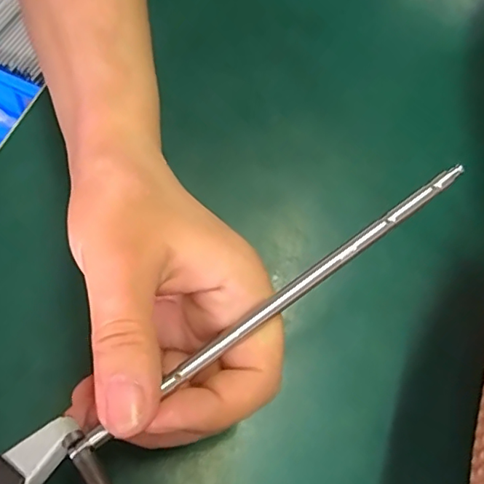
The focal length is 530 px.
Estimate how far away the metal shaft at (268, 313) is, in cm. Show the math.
Edge pixels: (81, 447), (462, 166)
Physical span ~ 15.5 cm
Apparent span = sqrt((462 - 81)**2 + (447 - 166)**2) = 473 px
Depth = focal length * physical span / apparent span = 530 * 15.5 / 473 = 17.4 cm
